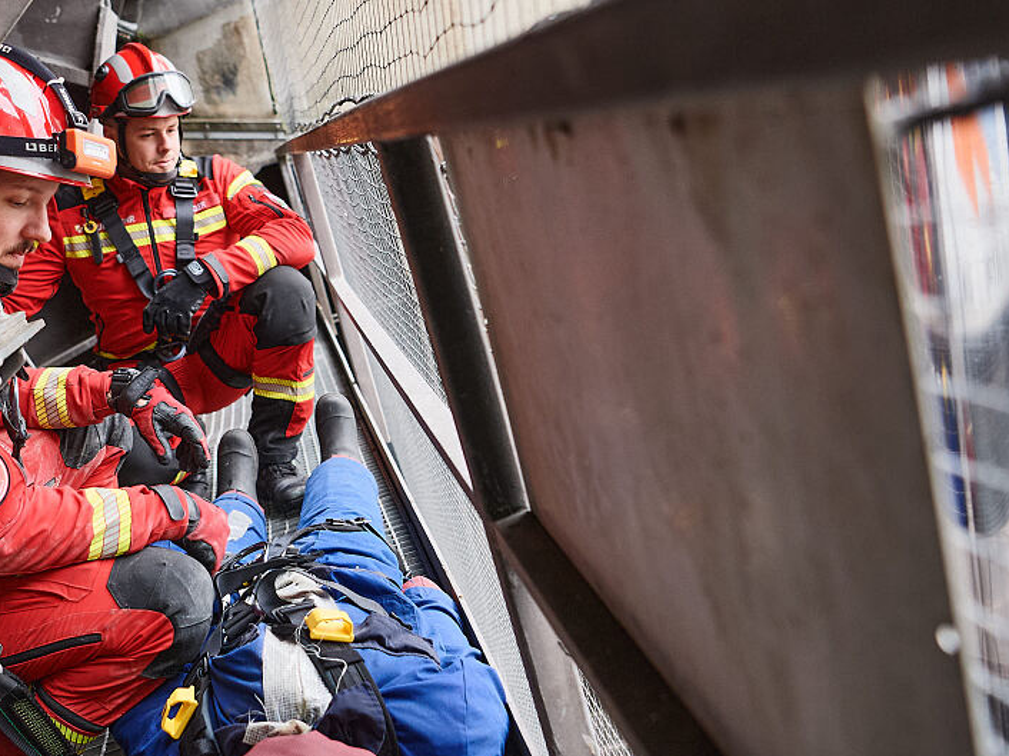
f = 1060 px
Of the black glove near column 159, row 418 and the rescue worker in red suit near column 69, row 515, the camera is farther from the black glove.
